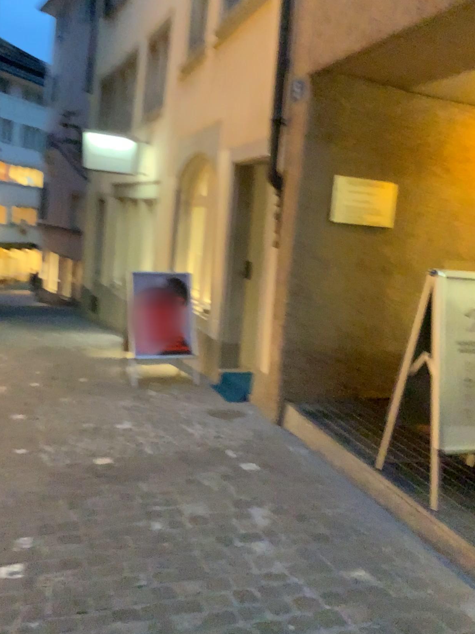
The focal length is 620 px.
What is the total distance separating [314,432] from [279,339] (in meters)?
0.69

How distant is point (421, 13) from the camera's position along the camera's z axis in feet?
10.0

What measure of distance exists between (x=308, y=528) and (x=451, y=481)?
33.4 inches

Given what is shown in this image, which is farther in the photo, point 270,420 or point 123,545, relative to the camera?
point 270,420

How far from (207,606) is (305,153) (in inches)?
120

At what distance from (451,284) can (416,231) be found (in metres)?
1.90

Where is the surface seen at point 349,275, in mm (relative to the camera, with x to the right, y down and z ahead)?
(837, -312, 4647)

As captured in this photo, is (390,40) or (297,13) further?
(297,13)

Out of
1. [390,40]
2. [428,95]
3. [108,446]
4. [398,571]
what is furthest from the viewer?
[428,95]

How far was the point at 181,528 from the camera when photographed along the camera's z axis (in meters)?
2.91

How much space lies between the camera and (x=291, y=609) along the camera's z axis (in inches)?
91.8

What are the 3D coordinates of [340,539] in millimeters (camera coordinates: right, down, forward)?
(470, 1012, 2888)

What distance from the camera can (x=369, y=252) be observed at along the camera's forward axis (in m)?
4.69

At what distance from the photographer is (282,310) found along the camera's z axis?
14.5 feet

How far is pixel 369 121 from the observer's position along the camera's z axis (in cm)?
448

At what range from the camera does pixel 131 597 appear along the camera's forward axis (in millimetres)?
2344

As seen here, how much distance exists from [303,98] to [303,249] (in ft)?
3.48

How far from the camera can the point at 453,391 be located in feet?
10.3

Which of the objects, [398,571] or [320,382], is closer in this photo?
[398,571]

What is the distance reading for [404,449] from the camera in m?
3.78

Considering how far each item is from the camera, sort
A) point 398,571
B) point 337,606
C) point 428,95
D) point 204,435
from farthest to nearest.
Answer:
point 428,95
point 204,435
point 398,571
point 337,606

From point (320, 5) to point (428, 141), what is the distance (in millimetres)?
1319

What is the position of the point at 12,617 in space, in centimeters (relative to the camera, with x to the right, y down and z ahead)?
(-78, 104, 219)
